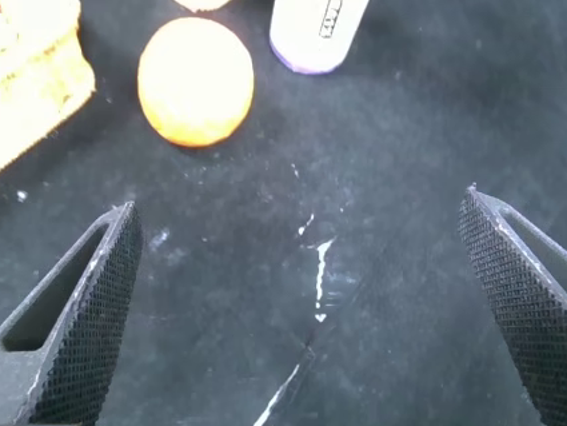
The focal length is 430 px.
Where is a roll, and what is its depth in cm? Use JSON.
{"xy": [316, 24], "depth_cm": 29.5}
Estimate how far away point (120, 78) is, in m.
0.310
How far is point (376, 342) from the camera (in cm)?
27.1
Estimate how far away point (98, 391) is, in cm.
9.0
